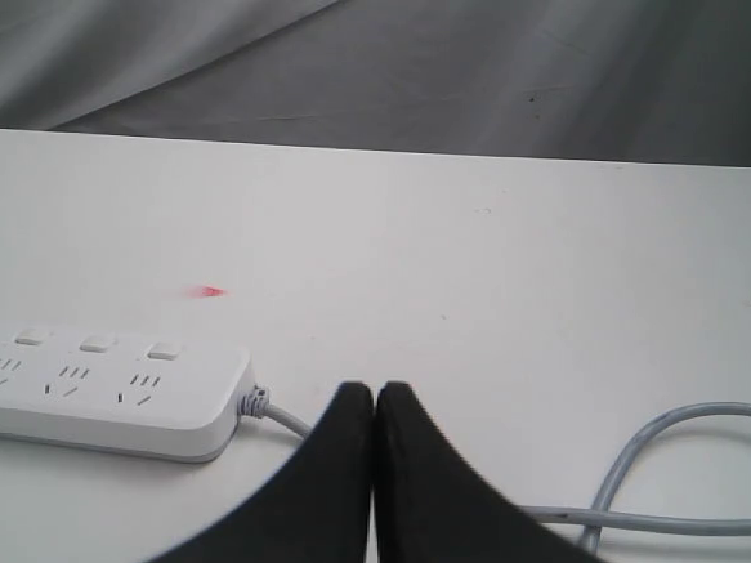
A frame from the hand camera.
distance from fingertips to the power strip (inches)?
roughly 10.3 in
